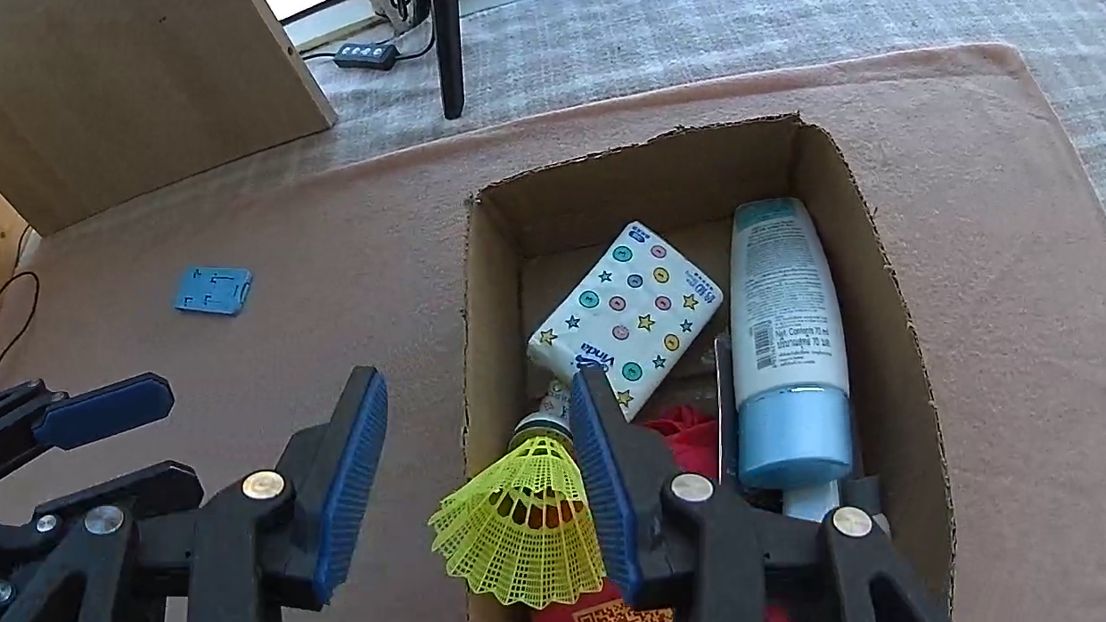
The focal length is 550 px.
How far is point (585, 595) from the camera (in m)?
0.16
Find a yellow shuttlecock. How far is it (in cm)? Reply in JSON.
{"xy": [519, 523], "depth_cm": 18.2}
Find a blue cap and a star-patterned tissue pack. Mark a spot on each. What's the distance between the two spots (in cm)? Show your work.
Blue cap: pixel (794, 437), depth ≈ 15.3 cm
Star-patterned tissue pack: pixel (630, 314), depth ≈ 21.7 cm
Offset across the image ≈ 5.6 cm
Depth offset = 21.7 - 15.3 = 6.4 cm
Distance = √(offset across the image² + depth offset²) = √(5.6² + 6.4²) = 8.5 cm
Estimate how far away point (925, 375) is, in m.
0.14
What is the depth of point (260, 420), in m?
0.32
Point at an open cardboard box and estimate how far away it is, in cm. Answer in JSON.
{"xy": [911, 336], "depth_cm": 14.7}
